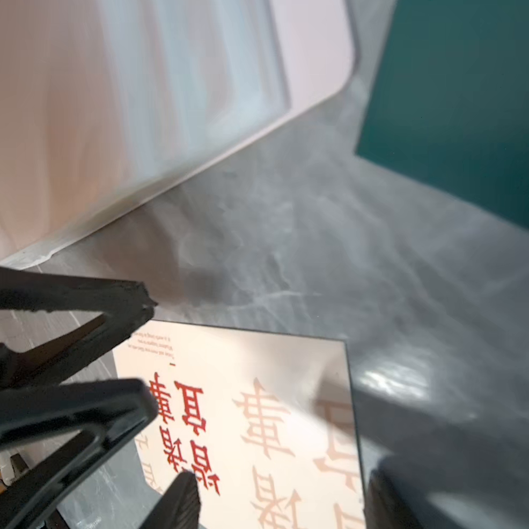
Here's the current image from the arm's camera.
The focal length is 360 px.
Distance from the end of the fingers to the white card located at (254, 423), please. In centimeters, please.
3.3 cm from the fingertips.
